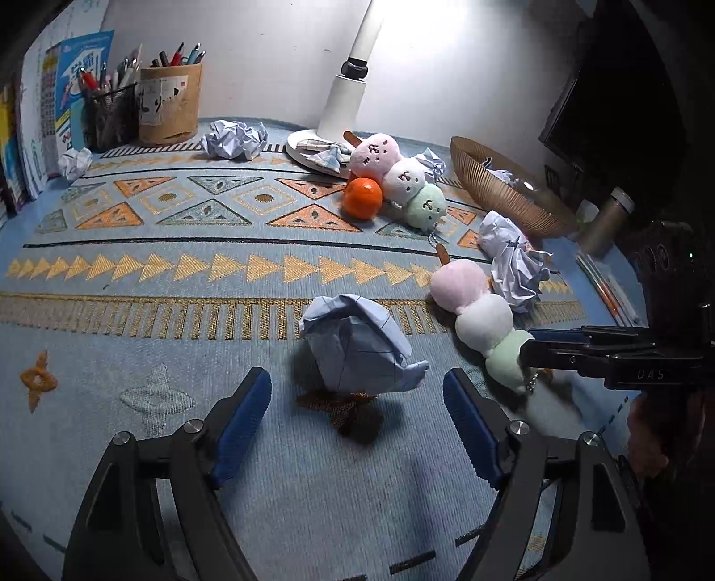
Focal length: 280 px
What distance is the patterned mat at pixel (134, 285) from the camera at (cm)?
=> Approximately 14 centimetres.
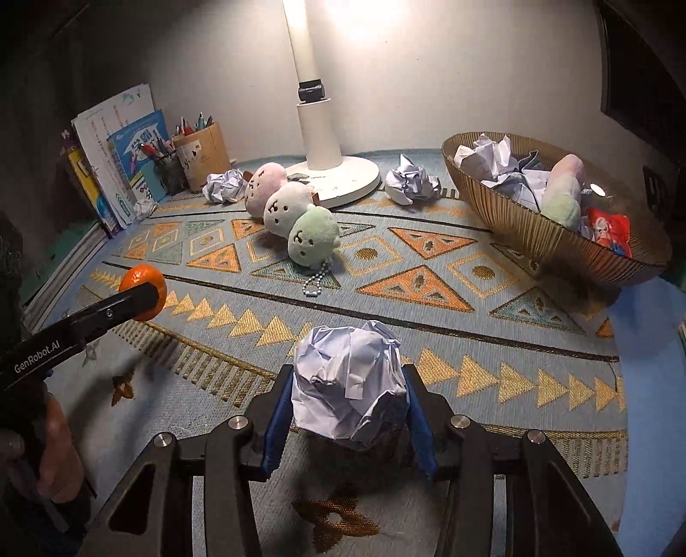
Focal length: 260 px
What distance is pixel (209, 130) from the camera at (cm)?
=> Approximately 34 centimetres.
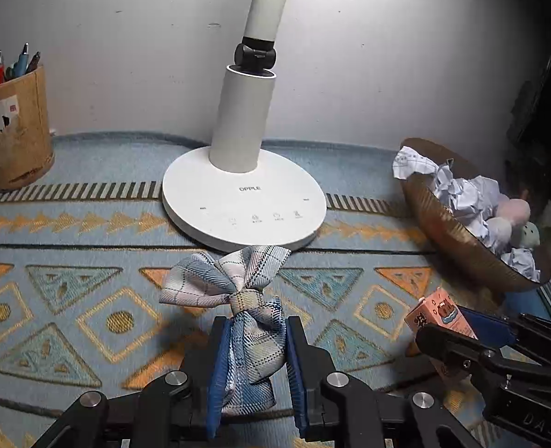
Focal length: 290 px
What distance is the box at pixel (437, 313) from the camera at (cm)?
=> Approximately 15 centimetres.
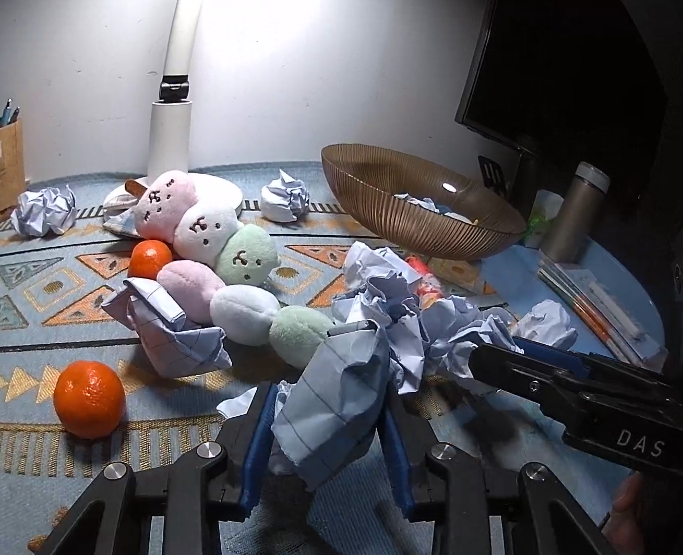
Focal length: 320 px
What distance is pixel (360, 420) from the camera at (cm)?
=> Approximately 9 centimetres.
